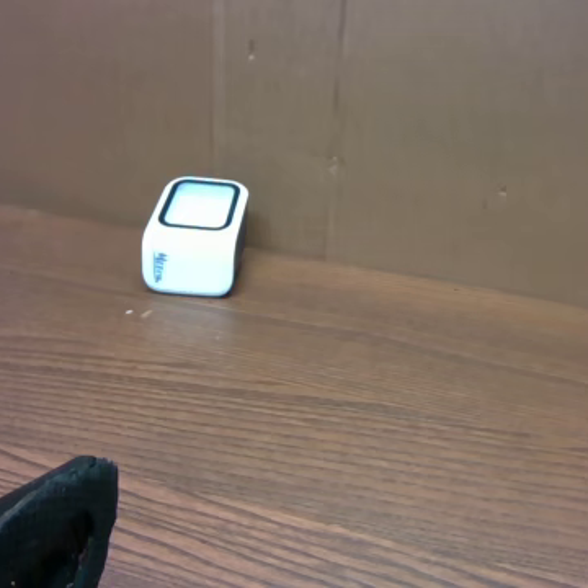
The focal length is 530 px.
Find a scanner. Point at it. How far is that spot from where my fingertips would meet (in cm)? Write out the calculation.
Where the fingertips would meet: at (369, 487), depth ~ 9.5 cm
Scanner: at (198, 237), depth ~ 51.8 cm
Forward = object depth - fingertip depth = 51.8 - 9.5 = 42.3 cm
Right of the fingertips ~ -16.9 cm
Down from the fingertips ~ -8.8 cm
Distance = sqrt(forward**2 + right**2 + down**2) = sqrt(42.3**2 + (-16.9)**2 + (-8.8)**2) = 46.4 cm
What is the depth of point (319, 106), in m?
0.587
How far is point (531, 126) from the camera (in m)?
0.554
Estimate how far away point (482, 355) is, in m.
0.494
